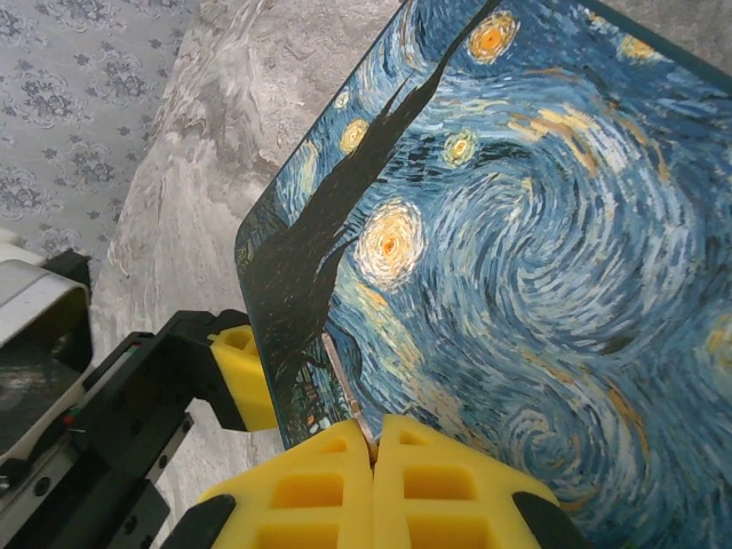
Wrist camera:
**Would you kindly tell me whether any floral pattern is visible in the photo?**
Yes, there is a floral pattern.

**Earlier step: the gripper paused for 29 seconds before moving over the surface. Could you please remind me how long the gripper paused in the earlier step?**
29 seconds

**I'd like the distance from the camera to the spot at pixel (x=413, y=151). Report lengths in cm.**
Approx. 11.8 cm

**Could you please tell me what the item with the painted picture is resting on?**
A mottled grey surface

**Estimate how far the point near (x=340, y=366) lies from the point near (x=538, y=229) in the physical scene. Report lengths in cm.**
Approx. 6.1 cm

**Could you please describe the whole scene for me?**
Yellow gripper fingers are at the bottom of the view, with a thin, narrow object at their tips, and another yellow-tipped black gripper is at the left. Below them is a flat item with rounded corners, printed with a swirling blue night sky, yellow stars and a dark tree shape. It lies on a mottled grey surface, and a grey floral pattern is visible at the upper left.

